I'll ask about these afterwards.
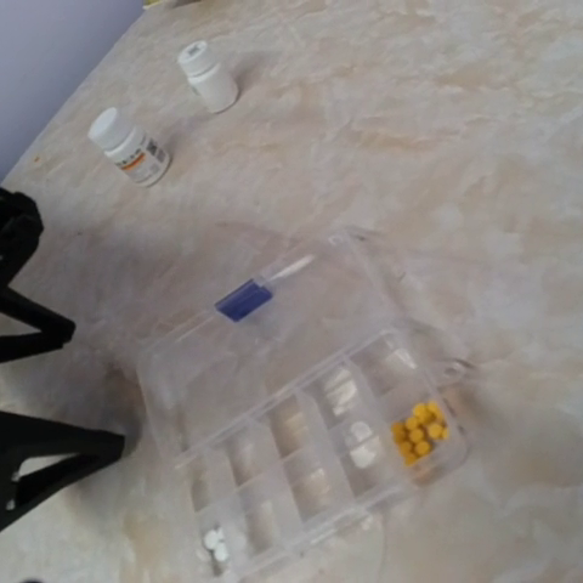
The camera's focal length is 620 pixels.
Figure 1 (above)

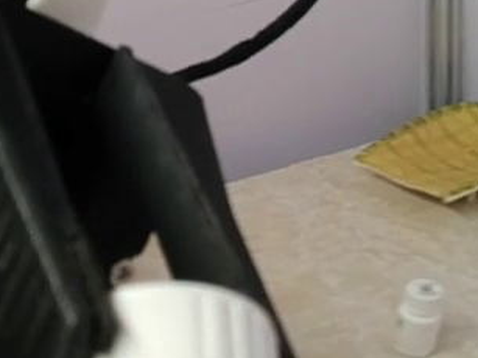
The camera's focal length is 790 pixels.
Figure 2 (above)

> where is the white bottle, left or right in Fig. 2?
Right.
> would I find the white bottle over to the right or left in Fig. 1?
Left.
